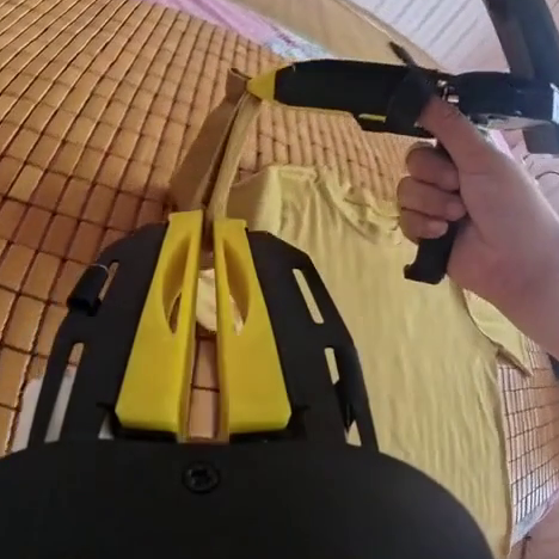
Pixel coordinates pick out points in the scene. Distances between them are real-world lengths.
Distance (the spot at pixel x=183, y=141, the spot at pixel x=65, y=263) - 18.6 cm.
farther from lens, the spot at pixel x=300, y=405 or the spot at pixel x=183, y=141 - The spot at pixel x=183, y=141.
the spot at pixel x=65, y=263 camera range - 22.2 cm.
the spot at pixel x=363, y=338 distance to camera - 36.2 cm.
